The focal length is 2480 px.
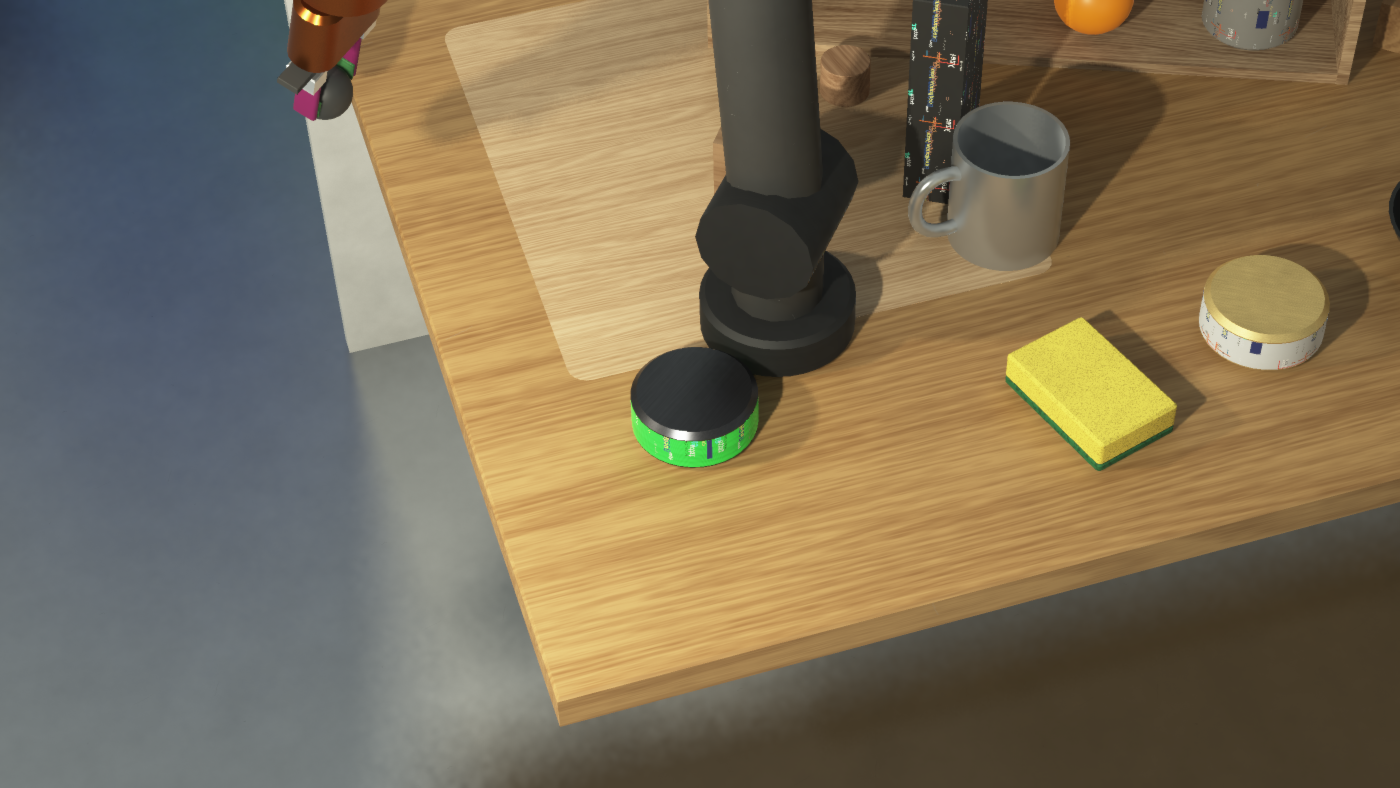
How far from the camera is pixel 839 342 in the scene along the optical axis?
1699 millimetres

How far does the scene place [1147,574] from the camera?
2378 mm

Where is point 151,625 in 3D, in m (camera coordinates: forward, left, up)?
(2.362, 0.522, -0.220)

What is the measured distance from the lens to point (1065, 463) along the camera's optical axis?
5.387 ft

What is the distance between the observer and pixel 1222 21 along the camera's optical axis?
6.234 ft

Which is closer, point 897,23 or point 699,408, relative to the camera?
point 699,408

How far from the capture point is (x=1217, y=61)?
1.903 m

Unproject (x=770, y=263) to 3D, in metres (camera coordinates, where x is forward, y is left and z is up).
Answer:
(1.627, -0.046, 0.085)

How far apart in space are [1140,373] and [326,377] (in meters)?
1.144

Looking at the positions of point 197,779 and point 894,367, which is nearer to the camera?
point 894,367

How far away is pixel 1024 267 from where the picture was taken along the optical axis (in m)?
1.766

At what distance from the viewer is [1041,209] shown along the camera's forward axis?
5.674ft

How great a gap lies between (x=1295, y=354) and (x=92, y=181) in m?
1.567

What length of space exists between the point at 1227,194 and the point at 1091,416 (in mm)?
274

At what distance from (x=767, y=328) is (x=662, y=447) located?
0.117 m

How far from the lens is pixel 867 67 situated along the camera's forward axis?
1874mm

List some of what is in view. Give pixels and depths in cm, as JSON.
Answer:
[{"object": "can", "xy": [694, 407], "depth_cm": 163.6}, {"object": "cylinder", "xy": [845, 75], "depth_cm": 186.8}]

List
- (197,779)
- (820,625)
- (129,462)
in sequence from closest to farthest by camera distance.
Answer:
(820,625)
(197,779)
(129,462)
